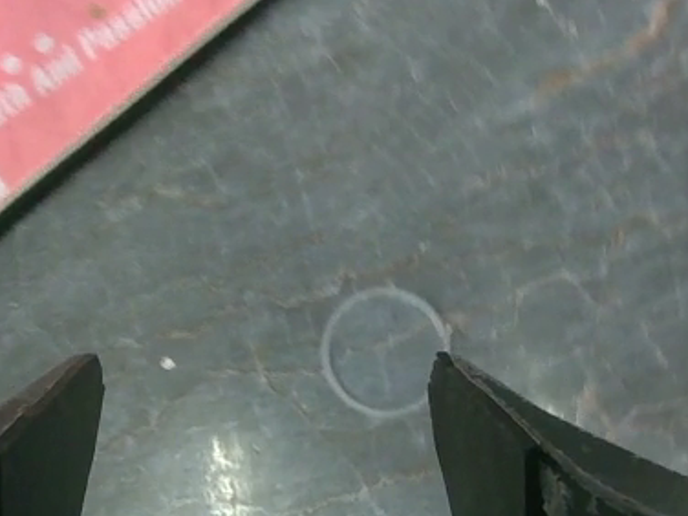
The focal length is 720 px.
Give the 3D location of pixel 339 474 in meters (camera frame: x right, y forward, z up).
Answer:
(-0.003, 0.371, -0.113)

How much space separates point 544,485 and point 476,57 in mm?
343

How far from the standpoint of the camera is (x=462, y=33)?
40.6 centimetres

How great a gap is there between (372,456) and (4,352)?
9.13 inches

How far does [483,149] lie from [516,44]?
0.061 metres

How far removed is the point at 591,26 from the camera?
0.394m

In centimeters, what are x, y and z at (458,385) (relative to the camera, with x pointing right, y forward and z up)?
(2.1, 13.2, -2.3)

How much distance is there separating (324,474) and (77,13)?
30.9 centimetres

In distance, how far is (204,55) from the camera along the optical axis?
43.2 cm

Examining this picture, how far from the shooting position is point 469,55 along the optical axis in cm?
40.4

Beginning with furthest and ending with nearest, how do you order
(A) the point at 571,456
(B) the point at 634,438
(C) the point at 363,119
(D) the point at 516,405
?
(C) the point at 363,119
(B) the point at 634,438
(D) the point at 516,405
(A) the point at 571,456

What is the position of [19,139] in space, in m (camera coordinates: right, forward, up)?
(-0.198, 0.420, 0.072)

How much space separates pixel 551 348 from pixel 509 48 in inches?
6.42

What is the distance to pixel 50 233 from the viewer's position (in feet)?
1.408

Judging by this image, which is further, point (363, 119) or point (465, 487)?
point (363, 119)

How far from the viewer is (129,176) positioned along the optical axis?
42.7 centimetres

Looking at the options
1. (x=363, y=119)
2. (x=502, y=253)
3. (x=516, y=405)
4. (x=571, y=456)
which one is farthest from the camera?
(x=363, y=119)

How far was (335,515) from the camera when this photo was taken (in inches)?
14.48

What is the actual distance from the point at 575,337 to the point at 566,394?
28mm

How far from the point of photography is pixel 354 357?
0.382 meters

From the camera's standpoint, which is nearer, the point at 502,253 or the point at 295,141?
the point at 502,253

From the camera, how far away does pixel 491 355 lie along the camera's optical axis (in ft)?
1.214

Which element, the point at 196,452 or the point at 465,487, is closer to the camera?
the point at 465,487
